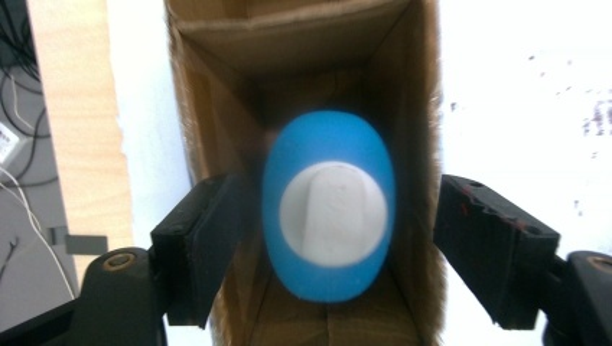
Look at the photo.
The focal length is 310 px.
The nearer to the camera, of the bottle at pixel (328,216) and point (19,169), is the bottle at pixel (328,216).
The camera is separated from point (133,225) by 0.317 m.
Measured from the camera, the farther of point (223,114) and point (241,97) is point (241,97).
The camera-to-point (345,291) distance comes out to 0.114 m.
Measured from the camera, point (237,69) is 0.191 m away.
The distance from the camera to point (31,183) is 1.024 m.
